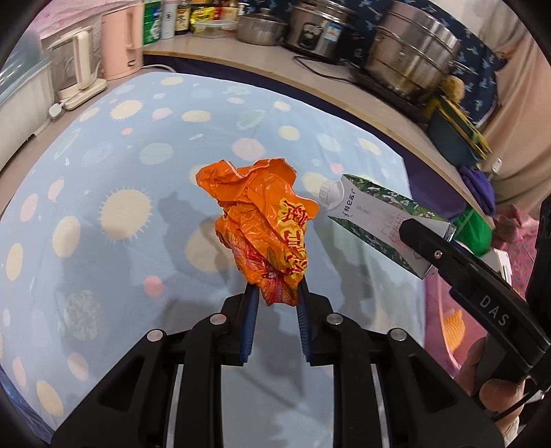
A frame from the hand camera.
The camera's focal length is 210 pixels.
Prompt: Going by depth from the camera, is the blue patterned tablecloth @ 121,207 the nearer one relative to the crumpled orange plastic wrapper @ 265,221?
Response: Nope

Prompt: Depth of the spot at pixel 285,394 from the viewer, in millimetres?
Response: Approximately 146 mm

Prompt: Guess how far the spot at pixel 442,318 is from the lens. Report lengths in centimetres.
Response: Approximately 19.7 cm

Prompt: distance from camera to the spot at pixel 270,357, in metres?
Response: Approximately 0.162 m

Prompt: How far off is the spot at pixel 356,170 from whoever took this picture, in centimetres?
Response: Approximately 32.1 cm

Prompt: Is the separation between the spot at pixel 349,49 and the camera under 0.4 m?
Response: Nope

